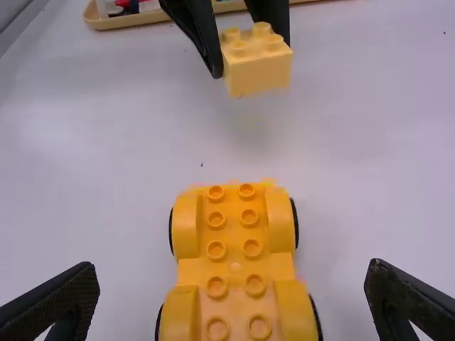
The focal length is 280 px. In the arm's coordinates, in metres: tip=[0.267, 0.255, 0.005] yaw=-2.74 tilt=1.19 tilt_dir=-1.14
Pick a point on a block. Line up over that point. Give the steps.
Block: pixel (257, 53)
Going straight down, the gripper lands at: (234, 299)
Offset right in the picture ≈ 0.014 m
Offset up in the picture ≈ 0.093 m
Picture right, in the arm's axes = (cos(yaw), sin(yaw)) = (cos(-2.74), sin(-2.74)) = (-0.920, -0.391)
Picture up, in the arm's axes = (-sin(yaw), cos(yaw)) = (0.391, -0.920)
Move = offset right × picture right + offset up × picture up = 0.014 × (-0.920, -0.391) + 0.093 × (0.391, -0.920) = (0.023, -0.091) m
Target = tip + move = (0.267, 0.255) + (0.023, -0.091) = (0.290, 0.164) m
Length of the move = √(0.023² + (-0.091)²) = 0.094 m
Already lined up (within 0.02 m)? 0.094 ≥ 0.02, so no
